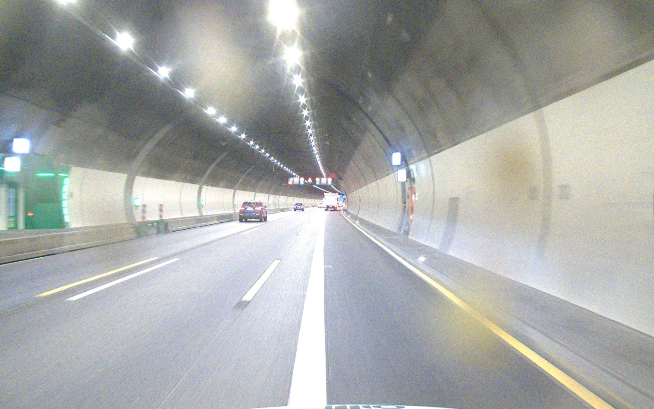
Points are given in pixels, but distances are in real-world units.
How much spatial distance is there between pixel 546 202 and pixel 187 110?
2965 cm

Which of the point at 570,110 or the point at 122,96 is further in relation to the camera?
the point at 122,96

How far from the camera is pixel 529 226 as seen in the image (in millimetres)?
10369

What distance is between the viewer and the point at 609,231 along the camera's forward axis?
754 cm

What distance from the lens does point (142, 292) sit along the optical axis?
28.4 feet

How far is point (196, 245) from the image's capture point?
692 inches

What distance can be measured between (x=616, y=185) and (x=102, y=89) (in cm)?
2316

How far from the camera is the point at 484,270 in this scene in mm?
12317

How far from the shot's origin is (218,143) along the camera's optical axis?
1969 inches

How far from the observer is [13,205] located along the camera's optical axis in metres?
24.9

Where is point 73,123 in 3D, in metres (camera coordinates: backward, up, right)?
(-25.46, 3.44, -12.00)

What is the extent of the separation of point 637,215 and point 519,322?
1.95m

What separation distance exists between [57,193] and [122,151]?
254 inches

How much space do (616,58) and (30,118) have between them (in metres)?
22.2

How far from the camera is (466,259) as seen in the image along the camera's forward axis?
45.8 feet

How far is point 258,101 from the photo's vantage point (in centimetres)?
3858

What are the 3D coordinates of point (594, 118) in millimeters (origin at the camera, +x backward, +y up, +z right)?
(-7914, 1132, 3779)

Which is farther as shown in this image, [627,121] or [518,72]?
[518,72]

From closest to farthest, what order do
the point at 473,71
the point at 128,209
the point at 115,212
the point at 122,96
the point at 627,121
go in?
the point at 627,121
the point at 473,71
the point at 122,96
the point at 115,212
the point at 128,209

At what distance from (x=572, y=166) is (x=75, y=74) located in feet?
66.1

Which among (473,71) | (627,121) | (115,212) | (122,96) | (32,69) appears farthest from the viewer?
(115,212)

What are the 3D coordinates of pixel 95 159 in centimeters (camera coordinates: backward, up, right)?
(-2995, 217, -1287)

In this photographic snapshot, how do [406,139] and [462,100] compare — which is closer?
[462,100]
